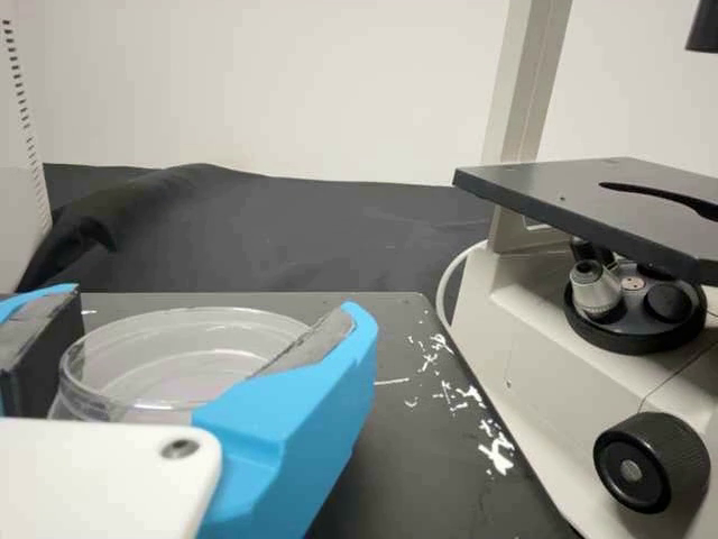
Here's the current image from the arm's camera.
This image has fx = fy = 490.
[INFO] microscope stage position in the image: x=583, y=207
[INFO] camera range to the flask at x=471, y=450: not in the image
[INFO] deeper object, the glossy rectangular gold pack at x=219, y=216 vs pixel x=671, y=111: not found
